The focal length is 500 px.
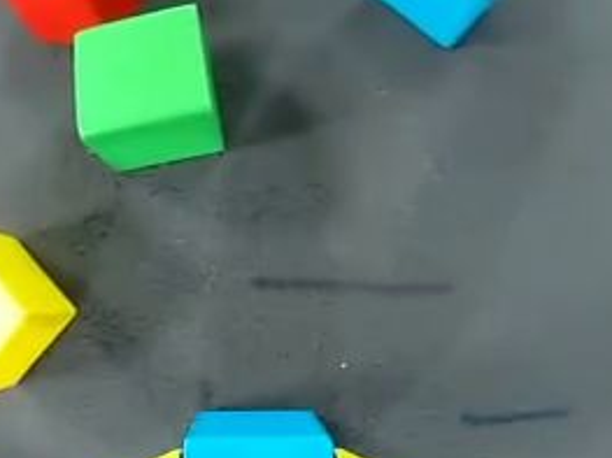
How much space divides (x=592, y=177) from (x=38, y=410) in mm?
178

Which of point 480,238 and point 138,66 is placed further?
point 480,238

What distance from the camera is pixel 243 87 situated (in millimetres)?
133

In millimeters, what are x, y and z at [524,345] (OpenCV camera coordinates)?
(62, 31, 126)

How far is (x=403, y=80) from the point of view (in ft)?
0.446

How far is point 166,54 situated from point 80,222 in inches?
2.07

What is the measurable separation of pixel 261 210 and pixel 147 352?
0.047 metres

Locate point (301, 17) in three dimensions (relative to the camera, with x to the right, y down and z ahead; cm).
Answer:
(-0.1, -6.3, 13.7)

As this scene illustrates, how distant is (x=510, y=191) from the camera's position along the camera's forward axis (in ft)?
0.435

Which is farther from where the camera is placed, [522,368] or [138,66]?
[522,368]

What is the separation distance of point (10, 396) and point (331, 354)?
0.300 feet

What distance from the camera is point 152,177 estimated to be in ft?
0.417

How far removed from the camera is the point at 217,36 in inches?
5.33

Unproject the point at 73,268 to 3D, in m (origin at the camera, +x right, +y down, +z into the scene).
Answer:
(-0.062, 0.010, 0.122)

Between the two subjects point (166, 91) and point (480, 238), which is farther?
point (480, 238)

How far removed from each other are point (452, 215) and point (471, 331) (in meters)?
0.032

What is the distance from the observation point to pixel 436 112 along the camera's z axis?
0.135 m

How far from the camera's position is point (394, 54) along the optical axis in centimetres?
13.7

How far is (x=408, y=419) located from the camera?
0.121 metres

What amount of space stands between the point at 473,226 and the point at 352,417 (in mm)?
61

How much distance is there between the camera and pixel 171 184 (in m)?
0.127
